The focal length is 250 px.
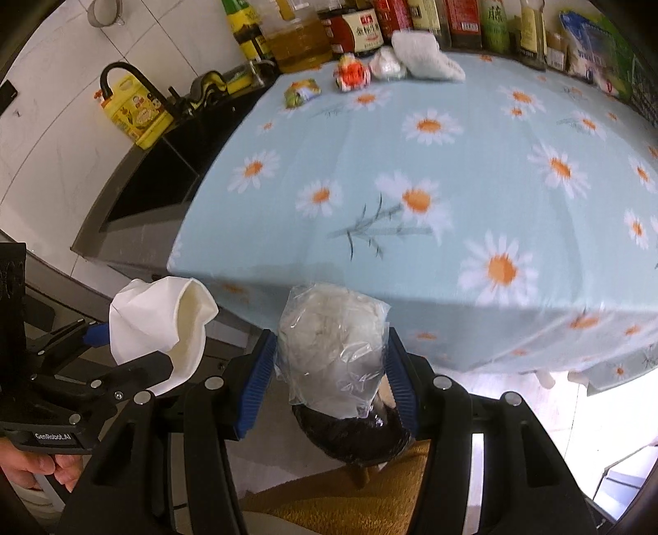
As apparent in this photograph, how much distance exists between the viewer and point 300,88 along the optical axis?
0.887 feet

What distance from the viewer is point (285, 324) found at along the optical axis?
0.347ft

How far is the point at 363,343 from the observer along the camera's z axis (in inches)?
3.58

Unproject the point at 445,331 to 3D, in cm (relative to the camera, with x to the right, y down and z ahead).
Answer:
(10.4, 5.2, 20.0)

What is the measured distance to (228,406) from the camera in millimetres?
68

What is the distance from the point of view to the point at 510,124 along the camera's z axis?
168 millimetres

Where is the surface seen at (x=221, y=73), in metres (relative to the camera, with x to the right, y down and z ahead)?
(-0.272, -0.521, 0.461)

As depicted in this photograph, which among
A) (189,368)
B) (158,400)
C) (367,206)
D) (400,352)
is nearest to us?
(158,400)

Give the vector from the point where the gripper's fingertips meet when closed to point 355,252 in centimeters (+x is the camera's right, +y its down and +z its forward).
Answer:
(1.8, -5.0, 3.6)

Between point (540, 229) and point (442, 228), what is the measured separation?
0.08 m

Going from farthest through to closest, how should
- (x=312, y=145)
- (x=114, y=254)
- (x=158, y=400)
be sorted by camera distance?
(x=114, y=254)
(x=312, y=145)
(x=158, y=400)

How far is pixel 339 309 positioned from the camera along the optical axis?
96mm

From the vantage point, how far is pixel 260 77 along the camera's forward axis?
389 millimetres

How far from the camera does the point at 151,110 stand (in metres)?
0.47

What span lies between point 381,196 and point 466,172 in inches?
2.82

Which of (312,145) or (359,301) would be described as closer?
(359,301)

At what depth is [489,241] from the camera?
13.6cm

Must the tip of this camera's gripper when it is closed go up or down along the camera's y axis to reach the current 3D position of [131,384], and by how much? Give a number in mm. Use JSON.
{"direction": "down", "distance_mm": 22}

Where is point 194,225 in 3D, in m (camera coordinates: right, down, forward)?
(-0.141, -0.051, 0.241)

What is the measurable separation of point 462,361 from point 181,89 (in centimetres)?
96.0

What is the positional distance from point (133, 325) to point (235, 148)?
250 millimetres

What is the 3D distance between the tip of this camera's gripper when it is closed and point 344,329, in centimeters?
4.1

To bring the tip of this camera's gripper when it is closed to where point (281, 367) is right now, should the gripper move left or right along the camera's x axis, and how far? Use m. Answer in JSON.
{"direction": "left", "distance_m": 0.022}

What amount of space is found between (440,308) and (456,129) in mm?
168

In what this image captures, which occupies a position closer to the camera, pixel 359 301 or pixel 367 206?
pixel 359 301

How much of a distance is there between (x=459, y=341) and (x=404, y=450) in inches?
10.83
